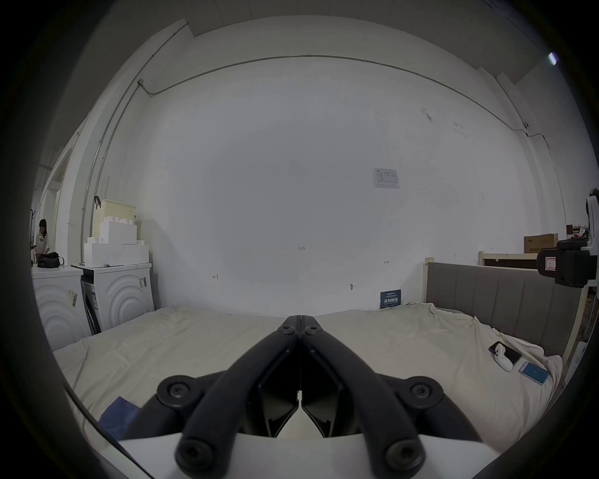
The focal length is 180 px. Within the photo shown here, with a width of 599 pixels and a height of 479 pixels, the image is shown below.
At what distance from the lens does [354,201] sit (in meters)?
1.20

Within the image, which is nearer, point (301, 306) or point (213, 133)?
point (301, 306)

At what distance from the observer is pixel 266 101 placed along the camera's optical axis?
1.27 m

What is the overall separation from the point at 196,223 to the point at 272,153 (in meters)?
0.79

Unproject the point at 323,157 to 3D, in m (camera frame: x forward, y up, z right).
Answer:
(1.218, 0.619, 0.179)

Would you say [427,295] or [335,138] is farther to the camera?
[335,138]

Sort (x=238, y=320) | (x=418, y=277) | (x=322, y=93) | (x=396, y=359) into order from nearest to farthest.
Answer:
(x=396, y=359), (x=238, y=320), (x=418, y=277), (x=322, y=93)

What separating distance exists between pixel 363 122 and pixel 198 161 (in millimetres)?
1441

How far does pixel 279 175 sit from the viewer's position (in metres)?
1.22

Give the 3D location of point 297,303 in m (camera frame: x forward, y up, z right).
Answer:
(1.163, -0.434, -0.017)

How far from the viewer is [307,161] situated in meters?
1.22

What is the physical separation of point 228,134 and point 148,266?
50.31 inches

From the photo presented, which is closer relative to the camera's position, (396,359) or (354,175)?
(396,359)

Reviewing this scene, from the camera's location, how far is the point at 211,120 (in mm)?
1274

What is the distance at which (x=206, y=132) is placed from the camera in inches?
49.85

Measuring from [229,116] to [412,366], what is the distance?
206.0 centimetres

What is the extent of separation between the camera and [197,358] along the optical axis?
0.53 m

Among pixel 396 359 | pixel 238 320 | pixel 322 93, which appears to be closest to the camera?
pixel 396 359

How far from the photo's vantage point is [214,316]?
3.360 feet

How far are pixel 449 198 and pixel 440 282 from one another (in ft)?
2.67

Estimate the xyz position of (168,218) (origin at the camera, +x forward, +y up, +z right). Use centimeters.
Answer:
(122.8, 18.4, -111.9)

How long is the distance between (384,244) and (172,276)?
1674mm

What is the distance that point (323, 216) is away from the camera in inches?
47.06
